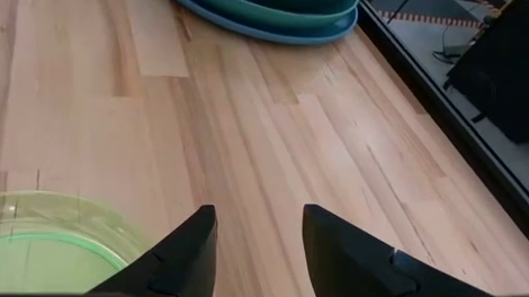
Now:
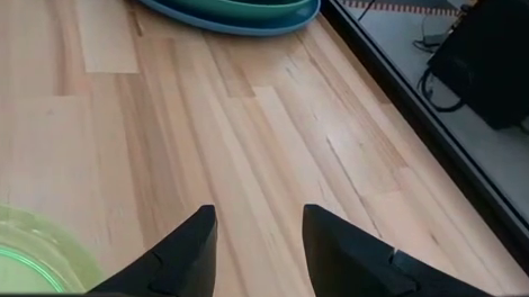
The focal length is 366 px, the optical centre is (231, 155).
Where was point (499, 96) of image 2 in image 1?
[520, 109]
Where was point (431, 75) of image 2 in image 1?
[451, 87]
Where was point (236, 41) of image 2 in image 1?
[278, 48]
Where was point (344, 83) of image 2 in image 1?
[382, 93]
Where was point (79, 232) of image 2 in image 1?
[143, 226]
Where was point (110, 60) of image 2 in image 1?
[163, 63]
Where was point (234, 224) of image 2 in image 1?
[285, 225]
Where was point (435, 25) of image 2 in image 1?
[455, 36]
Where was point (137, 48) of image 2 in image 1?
[187, 53]
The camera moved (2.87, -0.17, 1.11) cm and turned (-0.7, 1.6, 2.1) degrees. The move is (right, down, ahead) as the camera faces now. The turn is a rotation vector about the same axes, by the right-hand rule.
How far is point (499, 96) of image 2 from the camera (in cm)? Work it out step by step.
Match in image 1: (520, 109)
Lens distortion: small
Corrected for the turn = (520, 109) rotated by (0.7, -1.6, -2.1) degrees = (502, 95)
Shift in x = 502 − 499 = 3 px, too small to triangulate
Estimated depth ≈ 191.1 cm
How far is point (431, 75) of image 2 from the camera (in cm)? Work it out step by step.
Match in image 1: (451, 87)
Lens distortion: small
Corrected for the turn = (451, 87) rotated by (0.7, -1.6, -2.1) degrees = (435, 76)
Shift in x = 435 − 431 = 4 px, too small to triangulate
Estimated depth ≈ 213.9 cm
